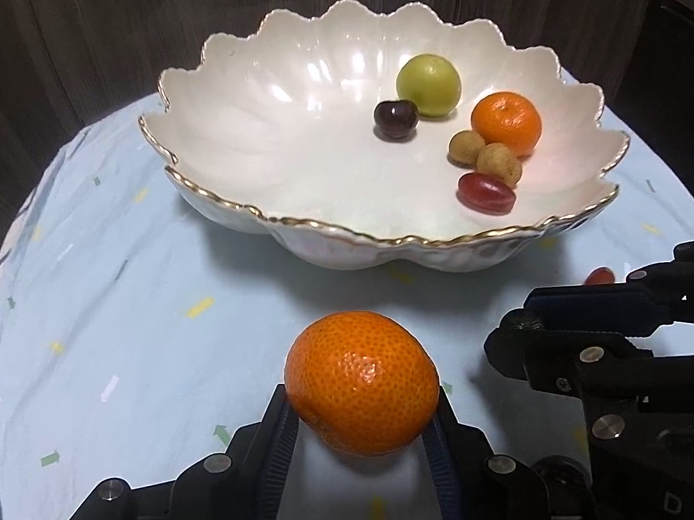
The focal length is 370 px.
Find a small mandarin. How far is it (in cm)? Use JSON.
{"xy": [361, 379], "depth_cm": 9.0}
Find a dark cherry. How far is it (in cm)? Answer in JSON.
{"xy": [394, 118], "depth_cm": 21.7}
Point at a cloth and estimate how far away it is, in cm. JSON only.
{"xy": [143, 328], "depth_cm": 16.3}
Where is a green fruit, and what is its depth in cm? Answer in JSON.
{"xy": [428, 80], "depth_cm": 22.1}
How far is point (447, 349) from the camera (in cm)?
16.2
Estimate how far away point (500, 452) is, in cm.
13.7
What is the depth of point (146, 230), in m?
0.20
